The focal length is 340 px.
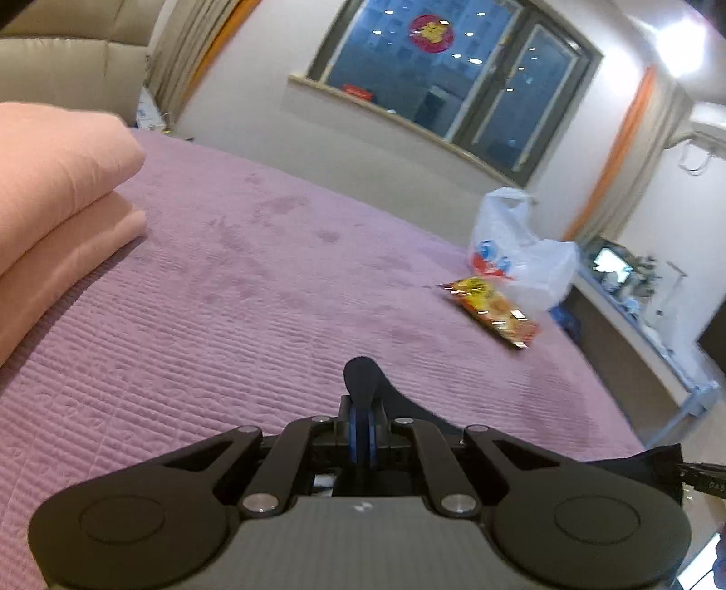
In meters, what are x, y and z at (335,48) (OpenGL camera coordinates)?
(-0.154, 1.480, -1.399)

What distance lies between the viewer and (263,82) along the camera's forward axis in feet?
4.60

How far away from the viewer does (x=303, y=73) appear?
1.41m

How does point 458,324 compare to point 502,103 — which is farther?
point 502,103

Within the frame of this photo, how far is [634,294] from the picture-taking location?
167.8cm

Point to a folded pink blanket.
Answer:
[54, 191]

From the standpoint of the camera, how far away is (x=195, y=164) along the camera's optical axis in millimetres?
841

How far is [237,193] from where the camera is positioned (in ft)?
2.59

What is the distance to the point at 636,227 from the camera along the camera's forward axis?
1746 millimetres

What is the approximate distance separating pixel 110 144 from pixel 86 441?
1.191 feet

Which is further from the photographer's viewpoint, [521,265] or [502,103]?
[502,103]

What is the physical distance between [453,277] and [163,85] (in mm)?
1731

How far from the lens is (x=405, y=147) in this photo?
1679 millimetres

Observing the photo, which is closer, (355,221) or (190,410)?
(190,410)

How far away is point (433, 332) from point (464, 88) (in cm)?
173.9

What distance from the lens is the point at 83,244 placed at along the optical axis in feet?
0.98

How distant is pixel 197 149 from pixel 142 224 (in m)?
0.76

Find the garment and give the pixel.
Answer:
[654, 467]

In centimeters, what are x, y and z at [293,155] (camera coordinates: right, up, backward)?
(-37.6, 87.7, -162.8)
